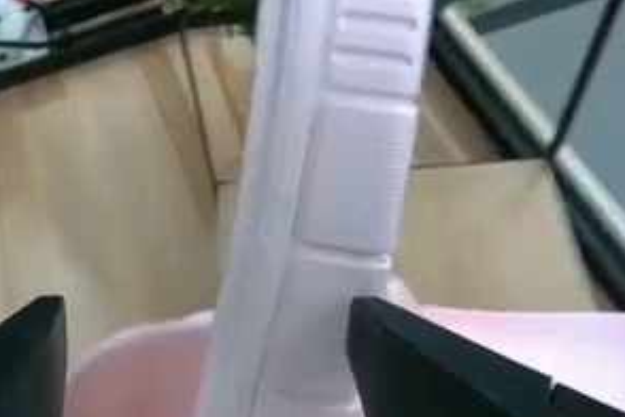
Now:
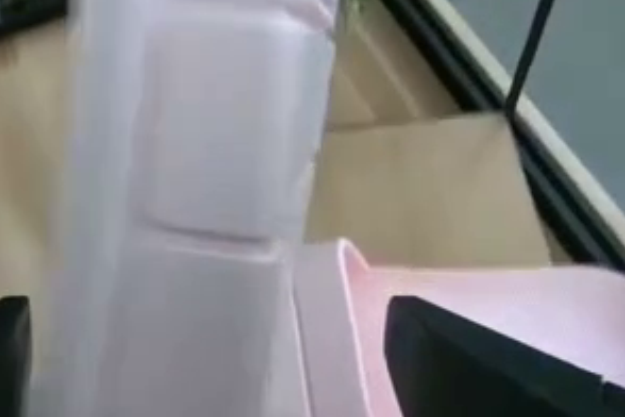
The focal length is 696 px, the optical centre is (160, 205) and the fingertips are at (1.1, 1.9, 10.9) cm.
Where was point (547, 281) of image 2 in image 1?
[592, 328]
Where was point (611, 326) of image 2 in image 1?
out of view
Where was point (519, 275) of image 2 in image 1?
[564, 320]
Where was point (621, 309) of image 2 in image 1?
out of view
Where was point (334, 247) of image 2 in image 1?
[386, 287]
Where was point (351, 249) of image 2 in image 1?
[403, 289]
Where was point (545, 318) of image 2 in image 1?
[593, 364]
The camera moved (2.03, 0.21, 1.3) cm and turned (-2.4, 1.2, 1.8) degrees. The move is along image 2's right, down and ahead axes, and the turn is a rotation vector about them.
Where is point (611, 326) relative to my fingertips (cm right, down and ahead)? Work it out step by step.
In image 1: out of view, so can't triangulate
Depth ≈ 29.1 cm
Right of the camera ≈ 19.1 cm
Down from the camera ≈ 5.1 cm
Offset = (right, down, depth) - fingertips = (19.1, 5.1, 29.1) - (1.1, 1.9, 10.9) = (18.0, 3.2, 18.2) cm
Would closing now pinch that exact spot? no
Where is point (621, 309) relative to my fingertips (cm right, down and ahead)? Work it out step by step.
In image 1: out of view, so can't triangulate
Depth ≈ 29.4 cm
Right of the camera ≈ 19.7 cm
Down from the camera ≈ 4.5 cm
Offset = (right, down, depth) - fingertips = (19.7, 4.5, 29.4) - (1.1, 1.9, 10.9) = (18.6, 2.6, 18.5) cm
Would closing now pinch that exact spot? no
